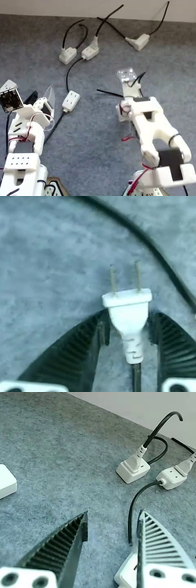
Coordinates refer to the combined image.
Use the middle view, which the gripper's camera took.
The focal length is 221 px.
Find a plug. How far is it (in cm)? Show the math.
Location: (127, 313)
Edges: (111, 321), (148, 305)
Apparent span = sqrt((148 - 111)^2 + (321 - 305)^2) = 40 px
Real span: about 1.8 cm
Depth = focal length * real span / apparent span = 221 * 1.8 / 40 = 9.9 cm
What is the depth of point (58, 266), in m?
0.103
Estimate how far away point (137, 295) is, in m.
0.099
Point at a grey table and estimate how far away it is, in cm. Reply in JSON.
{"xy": [23, 257], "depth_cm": 10.2}
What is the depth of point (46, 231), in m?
0.100
